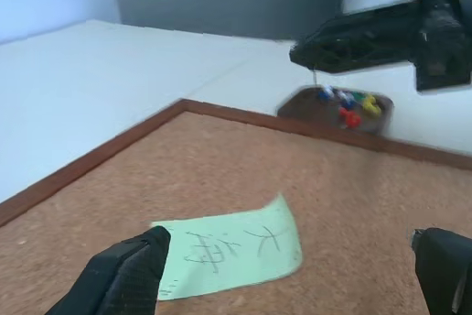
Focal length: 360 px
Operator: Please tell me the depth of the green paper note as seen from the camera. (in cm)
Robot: 17
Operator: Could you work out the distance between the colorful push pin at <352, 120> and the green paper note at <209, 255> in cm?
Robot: 17
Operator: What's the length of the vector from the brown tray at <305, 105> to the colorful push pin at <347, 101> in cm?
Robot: 4
